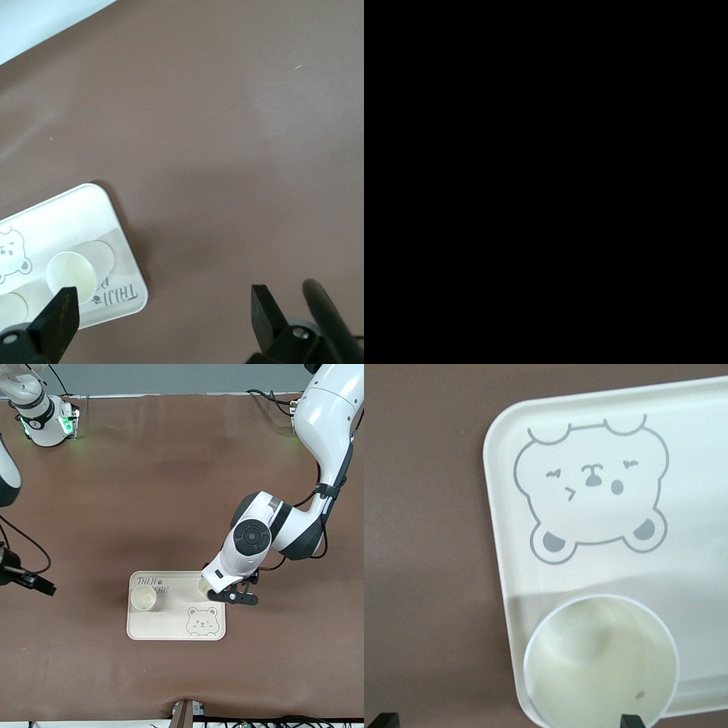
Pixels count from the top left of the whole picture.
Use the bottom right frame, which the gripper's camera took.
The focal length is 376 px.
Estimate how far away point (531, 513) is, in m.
0.251
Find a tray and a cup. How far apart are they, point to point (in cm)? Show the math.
Tray: at (723, 502), depth ≈ 25.3 cm
Cup: at (600, 668), depth ≈ 26.7 cm
Offset in the image plane ≈ 14.1 cm
Depth offset = 26.7 − 25.3 = 1.4 cm
Distance = √(offset in the image plane² + depth offset²) = √(14.1² + 1.4²) = 14.2 cm
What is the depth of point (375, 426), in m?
0.243
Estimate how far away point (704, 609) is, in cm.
26.4
